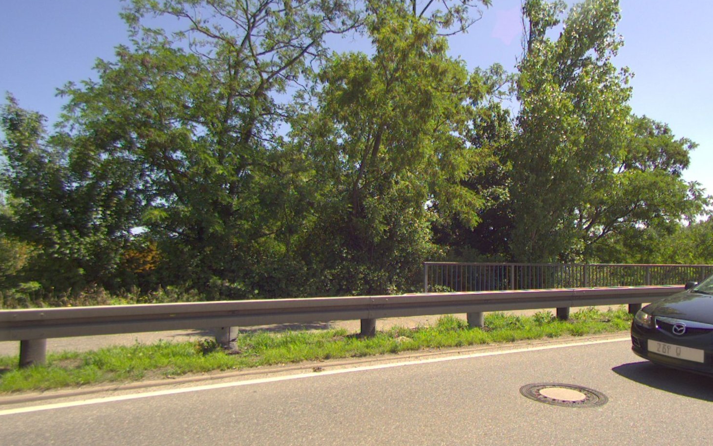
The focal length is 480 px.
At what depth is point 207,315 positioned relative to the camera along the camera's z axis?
5.78 m

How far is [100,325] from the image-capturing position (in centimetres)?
531

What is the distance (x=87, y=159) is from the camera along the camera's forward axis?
8.96 m

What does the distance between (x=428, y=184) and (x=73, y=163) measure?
649 centimetres

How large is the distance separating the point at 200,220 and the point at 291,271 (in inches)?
84.7

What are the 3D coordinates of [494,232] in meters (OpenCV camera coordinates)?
(4.81, 0.33, 16.35)

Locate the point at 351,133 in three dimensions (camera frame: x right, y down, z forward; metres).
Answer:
(-0.09, -1.70, 9.66)

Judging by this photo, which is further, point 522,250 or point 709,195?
point 709,195

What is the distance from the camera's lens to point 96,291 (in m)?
9.18

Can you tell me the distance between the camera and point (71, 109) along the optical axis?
9382mm

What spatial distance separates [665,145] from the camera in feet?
60.3

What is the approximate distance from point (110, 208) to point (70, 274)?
131 centimetres

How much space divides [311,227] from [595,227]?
15672 mm

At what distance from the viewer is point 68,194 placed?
884cm

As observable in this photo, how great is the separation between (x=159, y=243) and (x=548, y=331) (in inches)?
296

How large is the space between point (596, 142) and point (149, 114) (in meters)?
10.9

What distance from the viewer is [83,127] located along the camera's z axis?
9.19 metres

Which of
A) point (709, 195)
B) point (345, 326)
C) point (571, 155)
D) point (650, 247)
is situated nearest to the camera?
point (345, 326)

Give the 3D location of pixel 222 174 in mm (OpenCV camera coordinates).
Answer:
(-2692, -924, 9945)

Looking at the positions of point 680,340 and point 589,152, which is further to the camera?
point 589,152

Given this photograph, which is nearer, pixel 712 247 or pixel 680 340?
pixel 680 340

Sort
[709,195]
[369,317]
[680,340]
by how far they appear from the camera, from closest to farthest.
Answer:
[680,340], [369,317], [709,195]

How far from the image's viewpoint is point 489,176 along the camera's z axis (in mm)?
18104
